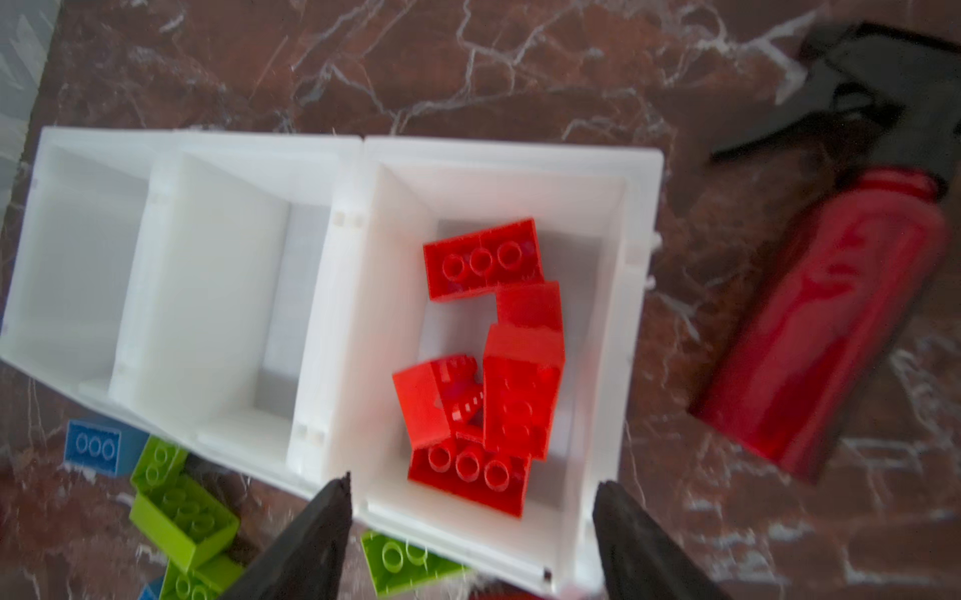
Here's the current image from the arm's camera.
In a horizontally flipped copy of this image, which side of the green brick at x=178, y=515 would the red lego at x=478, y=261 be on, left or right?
left

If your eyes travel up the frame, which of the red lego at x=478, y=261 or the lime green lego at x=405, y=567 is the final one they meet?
the red lego

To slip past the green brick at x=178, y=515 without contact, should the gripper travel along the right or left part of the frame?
right

